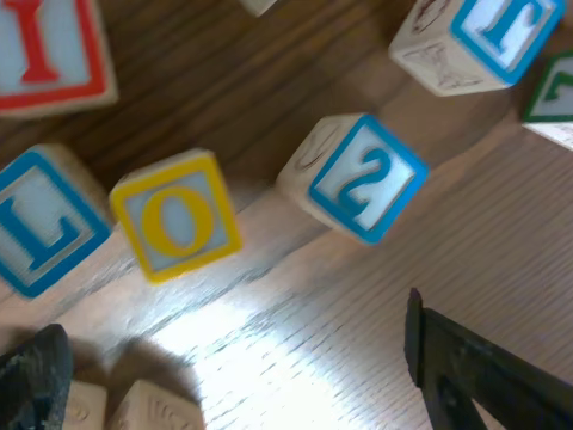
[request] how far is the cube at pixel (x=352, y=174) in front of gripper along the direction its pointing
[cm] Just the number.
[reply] 3.6
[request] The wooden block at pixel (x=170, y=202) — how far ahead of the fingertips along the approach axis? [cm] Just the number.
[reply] 2.4
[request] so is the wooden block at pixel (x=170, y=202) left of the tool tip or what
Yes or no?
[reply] yes
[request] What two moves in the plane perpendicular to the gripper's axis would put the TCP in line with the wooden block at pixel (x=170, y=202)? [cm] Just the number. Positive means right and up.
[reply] (-1.6, 3.1)
